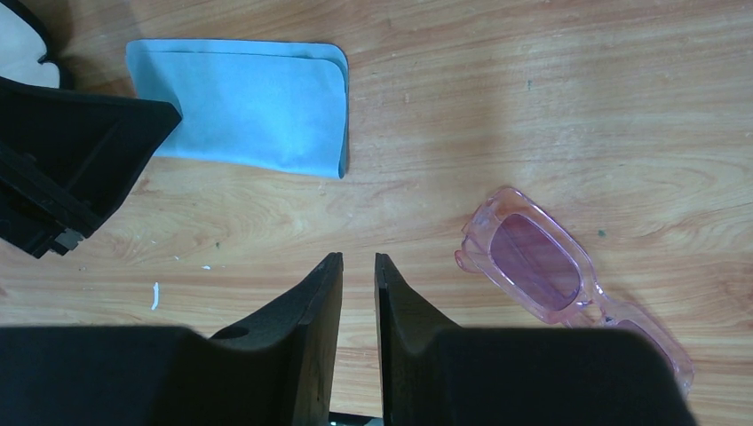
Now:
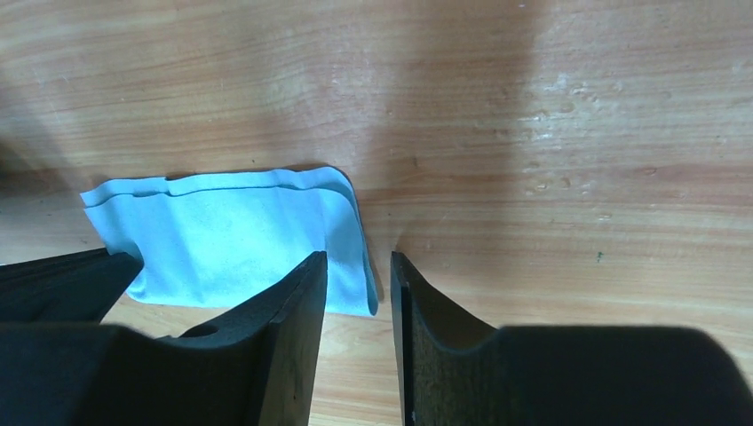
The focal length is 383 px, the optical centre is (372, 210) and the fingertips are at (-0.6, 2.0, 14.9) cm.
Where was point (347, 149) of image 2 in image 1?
[342, 20]
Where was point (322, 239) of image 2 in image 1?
[316, 106]
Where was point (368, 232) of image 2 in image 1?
[355, 94]
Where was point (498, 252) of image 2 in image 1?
[456, 95]
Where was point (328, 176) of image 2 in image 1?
[328, 50]
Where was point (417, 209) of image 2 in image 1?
[393, 64]
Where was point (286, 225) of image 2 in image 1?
[290, 91]
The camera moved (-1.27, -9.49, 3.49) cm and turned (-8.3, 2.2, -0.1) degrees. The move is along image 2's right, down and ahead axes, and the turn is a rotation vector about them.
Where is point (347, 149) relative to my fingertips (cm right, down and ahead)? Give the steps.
Same point in image 1: (342, 20)
Lens distortion: small
Without the rotation = (342, 20) rotated by (8.3, -2.2, 0.1) degrees = (324, -56)
Shift in y = -56 - 149 = -205 px
Pixels from centre = -56 - 210 = -266 px
Depth = (focal length × move down - pixels from centre × move ahead) / shift = (383 × (-9.49) - (-266) × 3.49) / (-205) = (-3634.67 - (-928.34)) / (-205) = -2706.33 / (-205) = 13.2 cm
Right of the camera = (x - centre x) × depth / focal length = (347 - 372) × 13.2 / 383 = -0.9 cm
Down from the camera = (y - centre y) × depth / focal length = (149 - 210) × 13.2 / 383 = -2.1 cm
Offset = (right, down, depth) - fingertips = (-0.9, -2.1, 13.2) - (-0.6, 2.0, 14.9) = (-0.3, -4.1, -1.7) cm
Between the fingers? no
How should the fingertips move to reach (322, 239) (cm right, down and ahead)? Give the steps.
Same point in image 1: (316, 106)
Lens distortion: small
Without the rotation = (316, 106) rotated by (8.3, -2.2, 0.1) degrees = (298, 42)
Shift in y = 42 - 239 = -197 px
Pixels from centre = 42 - 210 = -168 px
Depth = (focal length × move down - pixels from centre × move ahead) / shift = (383 × (-9.49) - (-168) × 3.49) / (-197) = (-3634.67 - (-586.32)) / (-197) = -3048.35 / (-197) = 15.5 cm
Right of the camera = (x - centre x) × depth / focal length = (322 - 372) × 15.5 / 383 = -2.0 cm
Down from the camera = (y - centre y) × depth / focal length = (239 - 210) × 15.5 / 383 = 1.2 cm
Offset = (right, down, depth) - fingertips = (-2.0, 1.2, 15.5) - (-0.6, 2.0, 14.9) = (-1.4, -0.8, 0.6) cm
Between the fingers? maybe
